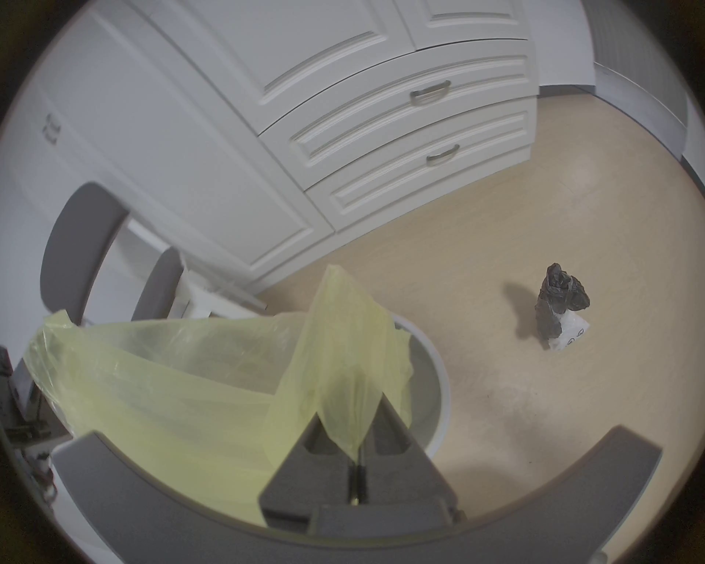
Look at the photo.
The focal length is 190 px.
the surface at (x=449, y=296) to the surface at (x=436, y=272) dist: 7.7 centimeters
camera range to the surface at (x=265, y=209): 49.4 centimeters
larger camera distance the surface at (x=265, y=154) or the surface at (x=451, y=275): the surface at (x=451, y=275)
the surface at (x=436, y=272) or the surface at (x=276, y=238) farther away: the surface at (x=276, y=238)
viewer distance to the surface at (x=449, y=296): 44.5 centimeters
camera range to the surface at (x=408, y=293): 50.0 centimeters
